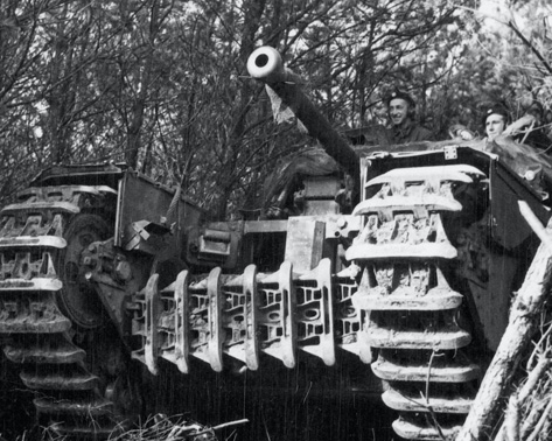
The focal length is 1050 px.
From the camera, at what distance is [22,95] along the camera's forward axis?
8442mm

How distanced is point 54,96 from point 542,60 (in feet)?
16.9

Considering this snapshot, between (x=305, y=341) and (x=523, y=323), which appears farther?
(x=305, y=341)

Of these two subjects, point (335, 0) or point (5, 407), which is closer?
point (5, 407)

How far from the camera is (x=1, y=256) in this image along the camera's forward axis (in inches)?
262

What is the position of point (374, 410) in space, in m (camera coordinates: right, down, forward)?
(0.71, 1.38, 7.60)

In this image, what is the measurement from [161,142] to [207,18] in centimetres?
144

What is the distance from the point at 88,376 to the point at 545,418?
375cm

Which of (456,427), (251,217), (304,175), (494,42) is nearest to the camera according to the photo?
(456,427)

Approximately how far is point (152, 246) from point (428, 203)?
2255 mm

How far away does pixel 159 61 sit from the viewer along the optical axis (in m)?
10.2

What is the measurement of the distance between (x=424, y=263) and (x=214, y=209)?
20.2ft

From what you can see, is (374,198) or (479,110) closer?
(374,198)

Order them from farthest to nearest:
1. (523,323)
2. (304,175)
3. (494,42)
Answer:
1. (304,175)
2. (494,42)
3. (523,323)

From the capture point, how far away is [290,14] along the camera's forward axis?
11.2m

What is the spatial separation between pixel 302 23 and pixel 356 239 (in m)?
6.07

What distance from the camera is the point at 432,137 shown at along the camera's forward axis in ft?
28.7

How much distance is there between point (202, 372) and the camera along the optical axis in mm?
7053

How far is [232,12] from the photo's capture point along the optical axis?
11.1 metres

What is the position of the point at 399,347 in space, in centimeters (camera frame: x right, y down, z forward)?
(66, 67, 556)

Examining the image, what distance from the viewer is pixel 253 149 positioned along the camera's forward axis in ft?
37.2

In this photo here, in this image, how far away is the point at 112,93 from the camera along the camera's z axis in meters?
10.00

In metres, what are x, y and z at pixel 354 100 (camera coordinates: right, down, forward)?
(0.90, -1.38, 12.18)
